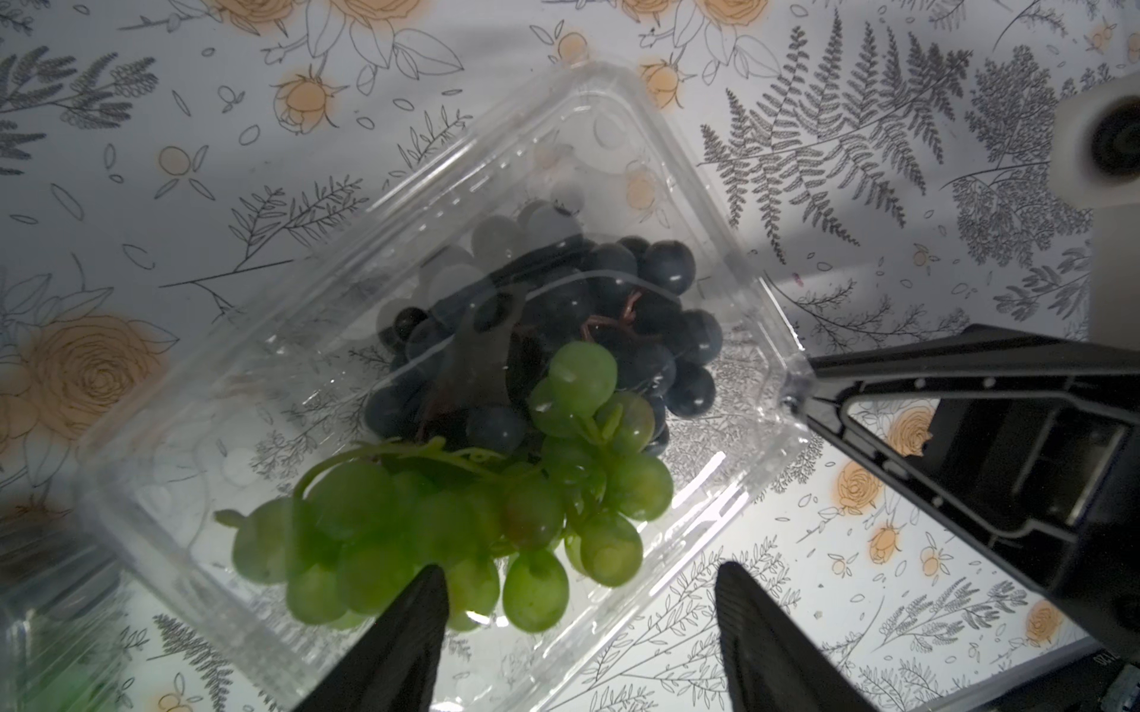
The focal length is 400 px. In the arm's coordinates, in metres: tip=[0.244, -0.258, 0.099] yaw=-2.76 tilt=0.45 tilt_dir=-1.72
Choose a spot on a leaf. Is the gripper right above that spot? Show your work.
Leaf: at (433, 57)
Spot straight below the gripper: (530, 460)
Offset right in the image ≈ -0.035 m
Offset up in the image ≈ 0.152 m
Image right, in the arm's axes = (cos(yaw), sin(yaw)) = (cos(-2.76), sin(-2.76)) = (-0.928, -0.372)
Image up, in the arm's axes = (-sin(yaw), cos(yaw)) = (0.372, -0.928)
Move = offset right × image right + offset up × image up = -0.035 × (-0.928, -0.372) + 0.152 × (0.372, -0.928) = (0.089, -0.128) m
Target = tip + move = (0.244, -0.258) + (0.089, -0.128) = (0.333, -0.386) m
Length of the move = √(0.089² + (-0.128)²) = 0.156 m
Lined up (within 0.02 m)? 0.156 ≥ 0.02, so no
